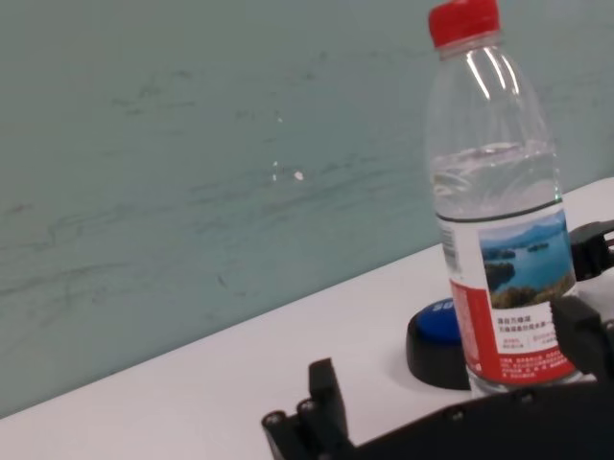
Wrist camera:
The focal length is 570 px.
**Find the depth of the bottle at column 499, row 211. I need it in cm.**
approximately 27.2 cm

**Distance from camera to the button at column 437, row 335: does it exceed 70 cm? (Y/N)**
N

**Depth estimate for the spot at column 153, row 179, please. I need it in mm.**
approximately 515 mm

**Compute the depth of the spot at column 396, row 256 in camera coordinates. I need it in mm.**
approximately 652 mm

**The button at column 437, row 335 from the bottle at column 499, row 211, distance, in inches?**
approximately 4.9 in

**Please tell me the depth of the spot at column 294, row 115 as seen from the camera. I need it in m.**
approximately 0.569 m

